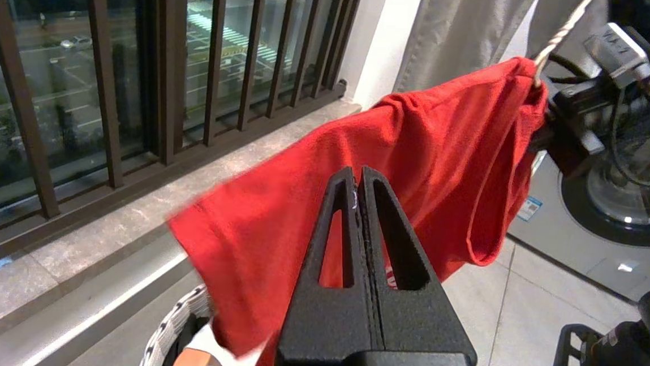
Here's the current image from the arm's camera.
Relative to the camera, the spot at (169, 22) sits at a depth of 698 millimetres.
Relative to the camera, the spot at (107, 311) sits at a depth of 769 millimetres.
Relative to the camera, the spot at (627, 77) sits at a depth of 339 millimetres.
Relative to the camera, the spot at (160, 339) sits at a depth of 545 millimetres.
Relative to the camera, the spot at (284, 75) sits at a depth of 1189 millimetres.
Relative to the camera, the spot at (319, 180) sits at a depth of 180 millimetres.
